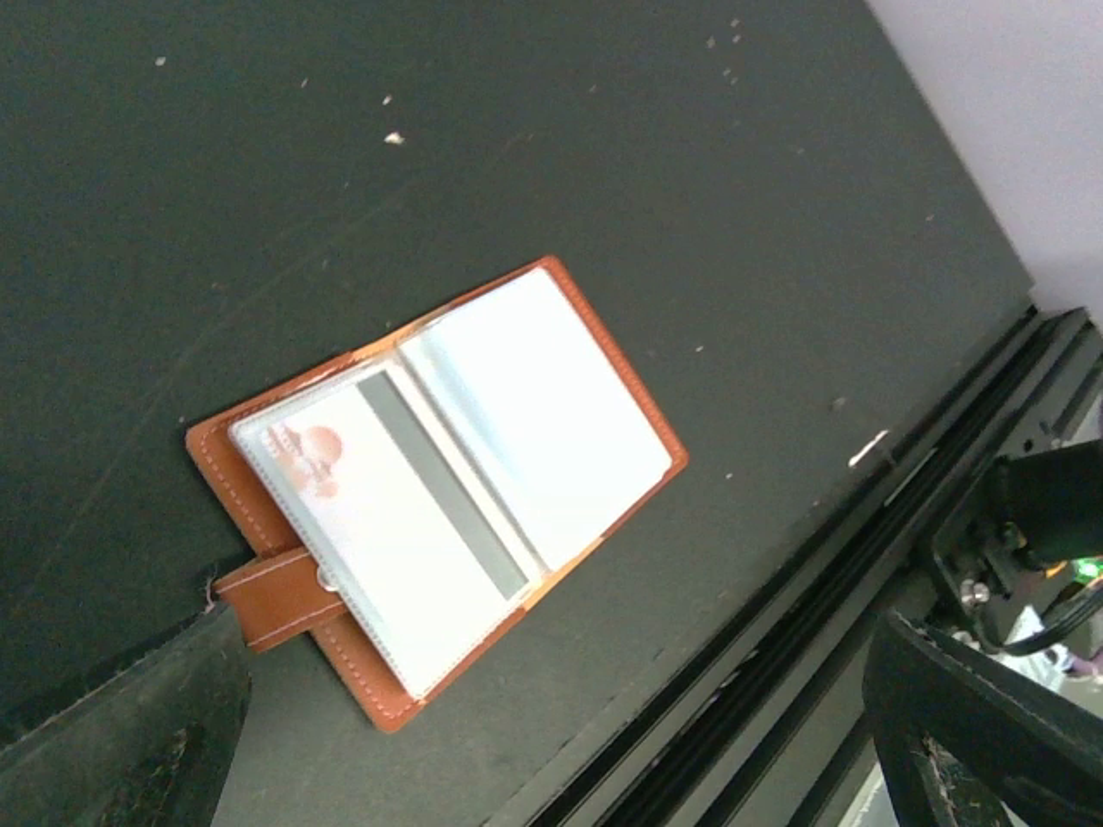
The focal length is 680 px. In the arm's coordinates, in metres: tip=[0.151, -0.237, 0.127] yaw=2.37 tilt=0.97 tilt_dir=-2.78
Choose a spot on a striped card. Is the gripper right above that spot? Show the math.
Striped card: pixel (354, 526)
Going straight down, the gripper lands at: (339, 675)
Gap right in the picture ≈ -0.003 m
Gap up in the picture ≈ 0.040 m
Picture right, in the arm's axes = (cos(yaw), sin(yaw)) = (cos(2.37), sin(2.37)) = (-0.717, 0.697)
Picture up, in the arm's axes = (-sin(yaw), cos(yaw)) = (-0.697, -0.717)
Move = gap right × picture right + gap up × picture up = -0.003 × (-0.717, 0.697) + 0.040 × (-0.697, -0.717) = (-0.026, -0.031) m
Target = tip + move = (0.151, -0.237) + (-0.026, -0.031) = (0.125, -0.268) m
Length of the move = √((-0.026)² + (-0.031)²) = 0.040 m
Lined up (within 0.02 m)? 0.040 ≥ 0.02, so no
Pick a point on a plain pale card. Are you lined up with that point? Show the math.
Plain pale card: pixel (538, 422)
Going straight down, the gripper lands at: (339, 675)
Gap right in the picture ≈ 0.059 m
Gap up in the picture ≈ 0.087 m
Picture right, in the arm's axes = (cos(yaw), sin(yaw)) = (cos(2.37), sin(2.37)) = (-0.717, 0.697)
Picture up, in the arm's axes = (-sin(yaw), cos(yaw)) = (-0.697, -0.717)
Move = gap right × picture right + gap up × picture up = 0.059 × (-0.717, 0.697) + 0.087 × (-0.697, -0.717) = (-0.103, -0.021) m
Target = tip + move = (0.151, -0.237) + (-0.103, -0.021) = (0.048, -0.258) m
Length of the move = √((-0.103)² + (-0.021)²) = 0.105 m
Lined up (within 0.02 m)? 0.105 ≥ 0.02, so no
